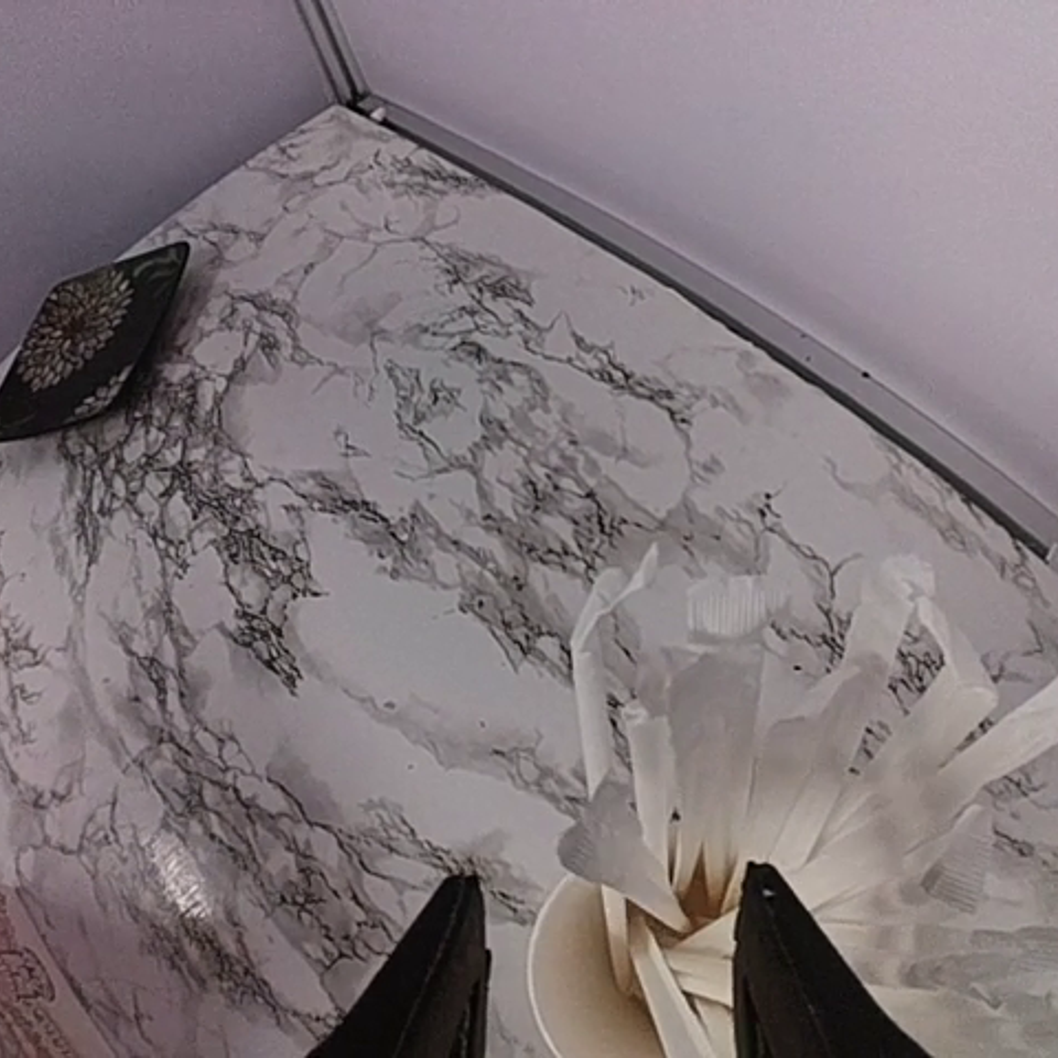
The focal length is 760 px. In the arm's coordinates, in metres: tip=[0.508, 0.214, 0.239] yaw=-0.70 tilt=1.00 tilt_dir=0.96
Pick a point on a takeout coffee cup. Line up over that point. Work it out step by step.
Takeout coffee cup: pixel (587, 1019)
Where the gripper would land: (683, 924)
Gap right in the image ≈ -0.025 m
Gap up in the image ≈ -0.030 m
Image right, in the arm's axes = (cos(yaw), sin(yaw)) = (cos(-0.70), sin(-0.70)) = (0.765, -0.644)
Image up, in the arm's axes = (-sin(yaw), cos(yaw)) = (0.644, 0.765)
Move = gap right × image right + gap up × image up = -0.025 × (0.765, -0.644) + (-0.030) × (0.644, 0.765) = (-0.038, -0.007) m
Goal = tip + move = (0.508, 0.214) + (-0.038, -0.007) = (0.470, 0.207) m
Length of the move = √((-0.038)² + (-0.007)²) = 0.039 m
Already lined up (within 0.02 m)? 0.039 ≥ 0.02, so no
